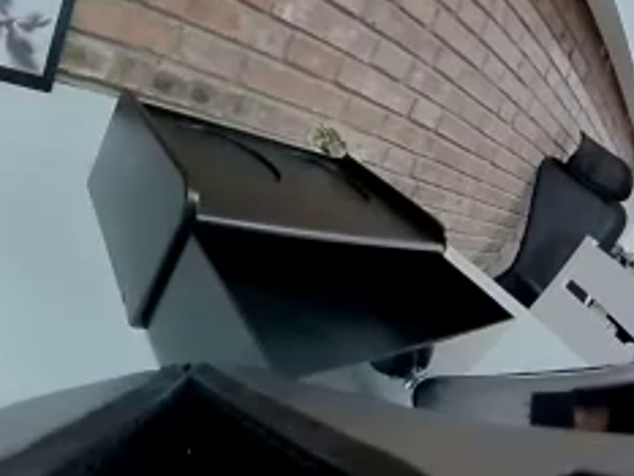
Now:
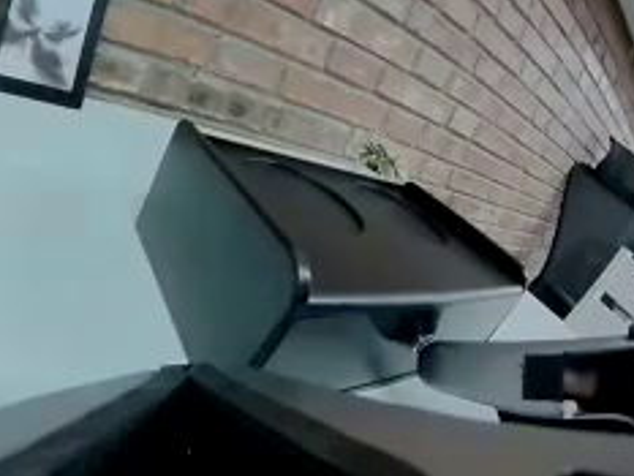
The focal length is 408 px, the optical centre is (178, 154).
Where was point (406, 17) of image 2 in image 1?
[363, 11]
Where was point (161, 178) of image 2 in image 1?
[106, 144]
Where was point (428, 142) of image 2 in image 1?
[389, 132]
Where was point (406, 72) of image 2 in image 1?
[365, 63]
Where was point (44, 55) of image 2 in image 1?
[18, 43]
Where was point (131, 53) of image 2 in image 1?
[99, 42]
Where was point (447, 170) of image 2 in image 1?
[410, 159]
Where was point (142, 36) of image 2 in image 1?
[109, 27]
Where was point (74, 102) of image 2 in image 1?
[45, 85]
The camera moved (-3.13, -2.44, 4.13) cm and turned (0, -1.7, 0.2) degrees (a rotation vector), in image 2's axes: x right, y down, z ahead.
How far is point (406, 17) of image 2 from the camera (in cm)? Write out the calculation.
In image 1: (363, 11)
Lens distortion: too large to triangulate
Depth ≈ 57.9 cm
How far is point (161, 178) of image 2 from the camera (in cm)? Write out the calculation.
In image 1: (106, 144)
Lens distortion: small
With the camera's turn undone = (106, 144) rotated by (0, 1.7, -0.2) degrees = (118, 144)
Shift in x = 118 - 161 = -43 px
Pixels from centre = 118 - 178 = -60 px
Depth = (focal length * move right - pixels from centre * move ahead) / shift = (408 * (-3.13) - (-60) * 4.13) / (-43) = (-1277.04 - (-247.8)) / (-43) = -1029.24 / (-43) = 23.9 cm
